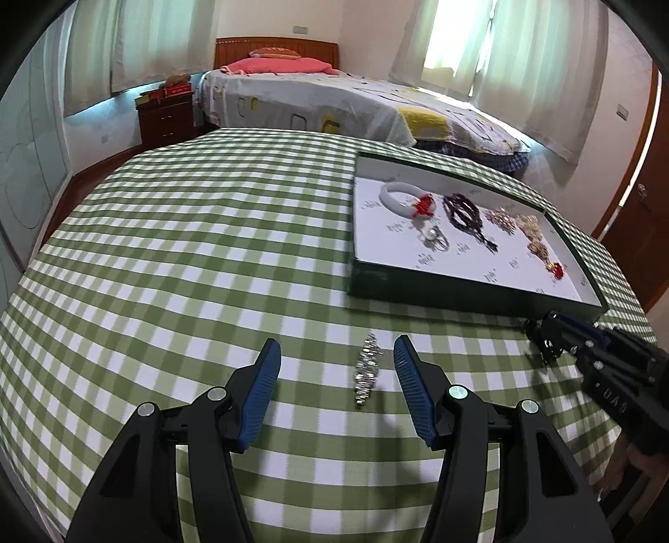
Measured from the camera, the checked tablecloth at x=188, y=272 is 176 millimeters away.
The z-distance from the camera to the surface at x=426, y=137 is 599 millimeters.
Given the surface at x=420, y=308 and the rhinestone hair clip at x=368, y=370, the farther one from the lens is the surface at x=420, y=308.
The Euclidean distance from the surface at x=420, y=308 to the surface at x=426, y=137 measures 612 millimeters.
